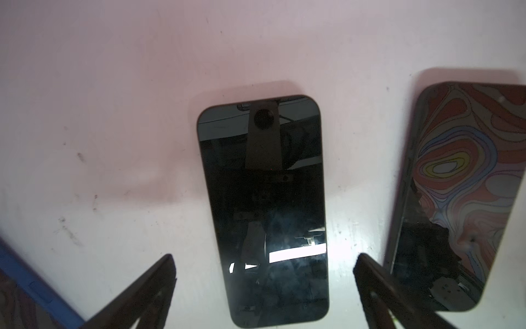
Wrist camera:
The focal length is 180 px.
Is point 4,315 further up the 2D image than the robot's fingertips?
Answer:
No.
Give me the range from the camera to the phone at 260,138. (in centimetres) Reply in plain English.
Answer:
10.9 centimetres, roughly.
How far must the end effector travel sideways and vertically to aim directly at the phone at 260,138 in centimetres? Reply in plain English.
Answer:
0.2 centimetres to the left and 5.0 centimetres up in the gripper's frame.
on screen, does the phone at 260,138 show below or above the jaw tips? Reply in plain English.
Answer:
In the 2D image, the phone at 260,138 is above the jaw tips.
